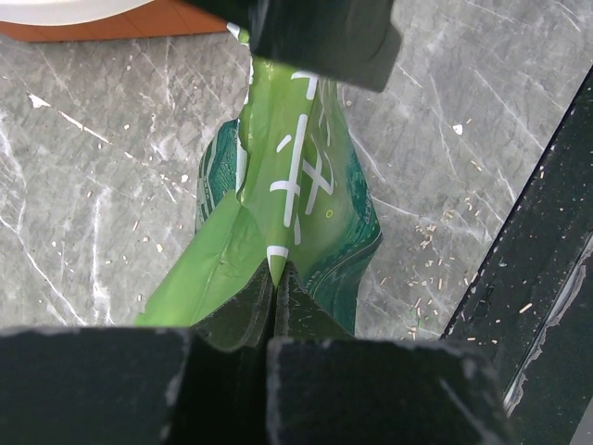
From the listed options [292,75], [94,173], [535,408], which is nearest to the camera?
[292,75]

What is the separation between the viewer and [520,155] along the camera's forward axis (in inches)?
12.23

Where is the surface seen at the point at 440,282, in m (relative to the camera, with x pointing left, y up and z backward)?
(-0.120, -0.047, -0.299)

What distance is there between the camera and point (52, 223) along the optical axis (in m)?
0.32

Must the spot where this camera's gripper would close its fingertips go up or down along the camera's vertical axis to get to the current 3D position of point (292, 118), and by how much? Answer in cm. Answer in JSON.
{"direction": "up", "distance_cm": 5.7}

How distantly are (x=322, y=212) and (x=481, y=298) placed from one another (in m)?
0.21

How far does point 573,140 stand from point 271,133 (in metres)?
0.30

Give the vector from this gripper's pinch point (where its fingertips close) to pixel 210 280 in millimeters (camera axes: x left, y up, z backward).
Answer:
(33, -8, -16)

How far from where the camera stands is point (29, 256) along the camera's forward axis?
31.5 centimetres

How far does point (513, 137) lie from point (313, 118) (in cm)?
25.5

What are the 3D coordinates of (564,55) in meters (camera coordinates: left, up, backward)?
(-0.241, 0.152, -0.321)

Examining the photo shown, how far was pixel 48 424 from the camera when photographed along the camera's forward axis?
29mm

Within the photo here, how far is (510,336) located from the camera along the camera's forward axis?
0.949 feet

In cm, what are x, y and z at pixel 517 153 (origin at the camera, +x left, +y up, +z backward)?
(-19.2, 6.2, -31.1)

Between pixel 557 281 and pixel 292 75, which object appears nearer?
pixel 292 75

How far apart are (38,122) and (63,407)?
0.39 meters

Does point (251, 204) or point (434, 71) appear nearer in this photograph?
point (251, 204)

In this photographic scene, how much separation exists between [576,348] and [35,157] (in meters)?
0.49

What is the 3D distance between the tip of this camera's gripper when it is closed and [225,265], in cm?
3.0

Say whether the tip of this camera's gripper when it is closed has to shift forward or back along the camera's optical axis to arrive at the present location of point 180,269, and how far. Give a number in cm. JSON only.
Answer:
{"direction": "forward", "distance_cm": 3.0}

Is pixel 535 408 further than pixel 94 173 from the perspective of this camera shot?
No

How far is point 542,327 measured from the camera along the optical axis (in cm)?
28.8

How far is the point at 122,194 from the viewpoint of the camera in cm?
31.9

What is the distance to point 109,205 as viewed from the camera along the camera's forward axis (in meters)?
0.32

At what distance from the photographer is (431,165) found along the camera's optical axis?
31.2cm

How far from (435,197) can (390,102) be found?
93 millimetres

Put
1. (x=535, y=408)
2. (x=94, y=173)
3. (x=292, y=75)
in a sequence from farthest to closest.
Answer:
(x=94, y=173)
(x=535, y=408)
(x=292, y=75)
